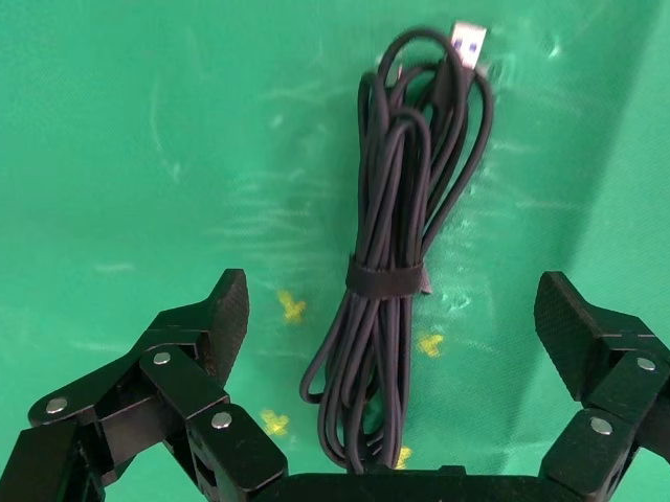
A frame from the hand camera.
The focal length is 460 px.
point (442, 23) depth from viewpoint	17.3 centimetres
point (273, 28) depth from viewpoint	18.4 centimetres
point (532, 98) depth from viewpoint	17.3 centimetres
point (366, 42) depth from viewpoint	17.9 centimetres
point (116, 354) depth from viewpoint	22.6 centimetres
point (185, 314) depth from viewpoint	12.9 centimetres
